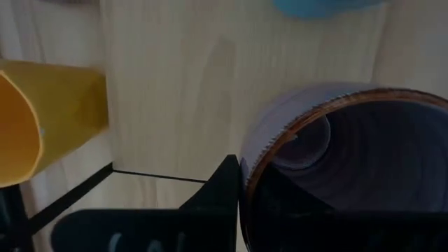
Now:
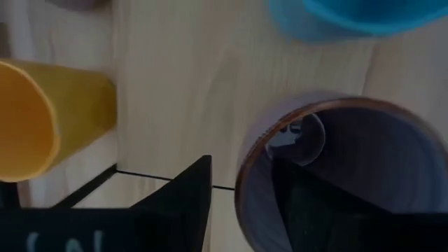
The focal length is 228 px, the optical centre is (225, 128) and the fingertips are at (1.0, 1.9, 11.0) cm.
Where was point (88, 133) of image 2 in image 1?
[77, 133]
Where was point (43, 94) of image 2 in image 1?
[23, 95]
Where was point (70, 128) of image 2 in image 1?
[55, 129]
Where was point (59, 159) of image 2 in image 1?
[47, 161]
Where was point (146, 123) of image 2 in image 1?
[138, 120]
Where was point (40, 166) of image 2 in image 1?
[28, 169]
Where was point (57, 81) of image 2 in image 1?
[39, 80]
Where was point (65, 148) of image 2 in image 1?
[51, 150]
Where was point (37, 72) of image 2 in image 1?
[18, 72]
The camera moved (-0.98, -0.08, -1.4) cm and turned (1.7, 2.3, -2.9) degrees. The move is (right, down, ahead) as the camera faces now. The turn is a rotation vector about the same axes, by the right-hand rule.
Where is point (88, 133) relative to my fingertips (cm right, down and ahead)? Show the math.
Match in image 1: (77, 133)
Lens distortion: small
With the camera's turn undone = (77, 133) rotated by (-1.7, -2.3, 2.9) degrees = (63, 132)
Shift in x = 63 - 88 = -25 px
Pixels from centre = 63 - 225 = -162 px
Depth = (focal length * move right - pixels from centre * move ahead) / shift = (228 * (-0.98) - (-162) * (-1.4)) / (-25) = (-223.44 - 226.8) / (-25) = -450.24 / (-25) = 18.0 cm
Right of the camera = (x - centre x) * depth / focal length = (88 - 225) * 18.0 / 228 = -10.8 cm
Down from the camera = (y - centre y) * depth / focal length = (133 - 128) * 18.0 / 228 = 0.4 cm
Offset = (right, down, depth) - fingertips = (-10.8, 0.4, 18.0) - (1.0, 1.9, 11.0) = (-11.8, -1.5, 7.0) cm
If I closed now, would that point be between the fingertips? no
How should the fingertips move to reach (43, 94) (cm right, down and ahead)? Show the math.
Match in image 1: (23, 95)
Lens distortion: small
With the camera's turn undone = (23, 95) rotated by (-1.7, -2.3, 2.9) degrees = (9, 90)
Shift in x = 9 - 43 = -34 px
Pixels from centre = 9 - 225 = -216 px
Depth = (focal length * move right - pixels from centre * move ahead) / shift = (228 * (-0.98) - (-216) * (-1.4)) / (-34) = (-223.44 - 302.4) / (-34) = -525.84 / (-34) = 15.5 cm
Right of the camera ≈ -12.6 cm
Down from the camera ≈ -2.3 cm
Offset = (right, down, depth) - fingertips = (-12.6, -2.3, 15.5) - (1.0, 1.9, 11.0) = (-13.6, -4.2, 4.5) cm
If I closed now, would that point be between the fingertips? no
